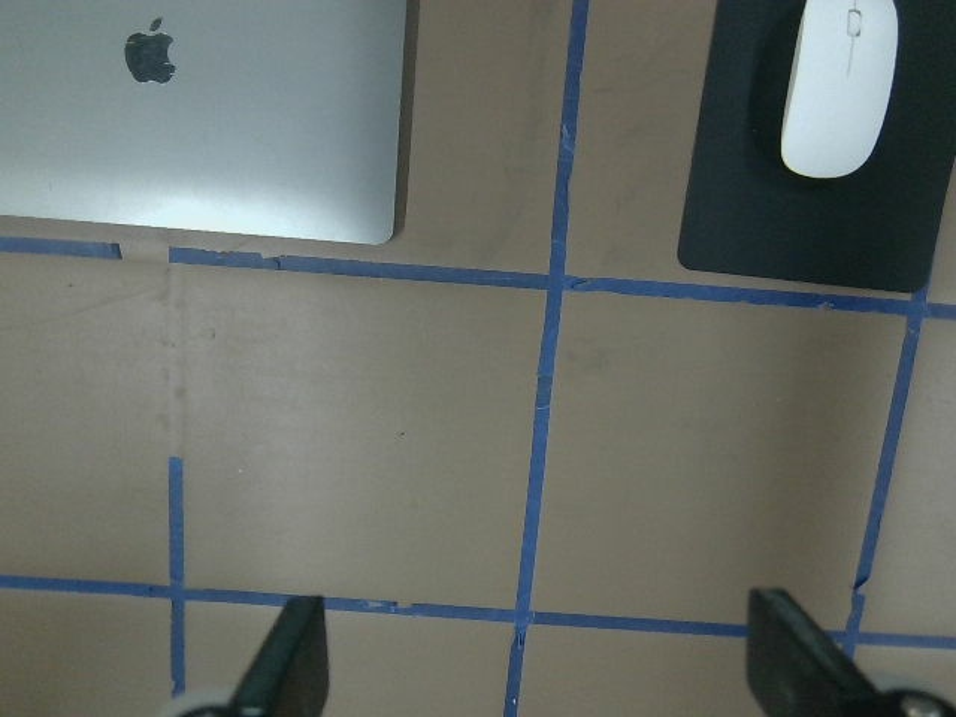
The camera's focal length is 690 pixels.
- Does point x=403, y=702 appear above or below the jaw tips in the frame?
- Point x=403, y=702 appears below the jaw tips in the frame.
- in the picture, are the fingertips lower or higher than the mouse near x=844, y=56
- In the picture, the fingertips appear lower than the mouse near x=844, y=56.
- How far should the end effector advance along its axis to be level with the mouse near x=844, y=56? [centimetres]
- Looks like 26.6 cm.
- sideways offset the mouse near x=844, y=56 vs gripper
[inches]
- 7.8 in to the right, approximately.
